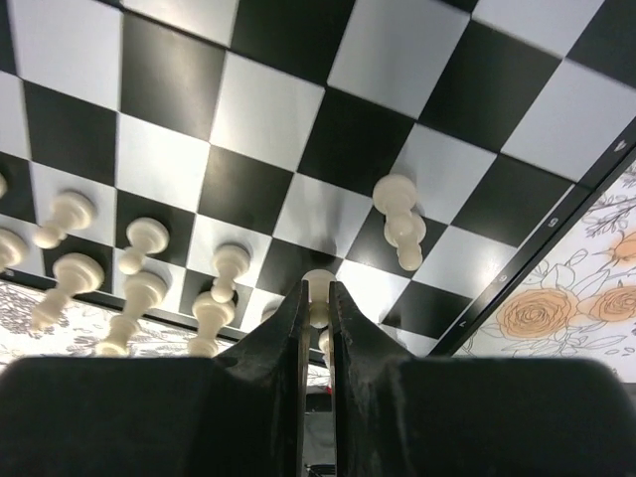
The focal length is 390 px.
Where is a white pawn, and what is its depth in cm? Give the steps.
Pixel: (74, 211)
Edges: (51, 248), (80, 195)
Span in pixels = sqrt((80 - 51)^2 + (248 - 195)^2) = 60 px
True span ≈ 2.4 cm
Distance from the camera = focal length * true span / span in pixels = 390 * 2.4 / 60 = 15.6 cm
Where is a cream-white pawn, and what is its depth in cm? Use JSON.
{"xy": [78, 273], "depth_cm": 16.8}
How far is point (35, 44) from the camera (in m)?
0.119
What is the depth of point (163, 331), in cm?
22.8
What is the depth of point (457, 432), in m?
0.030
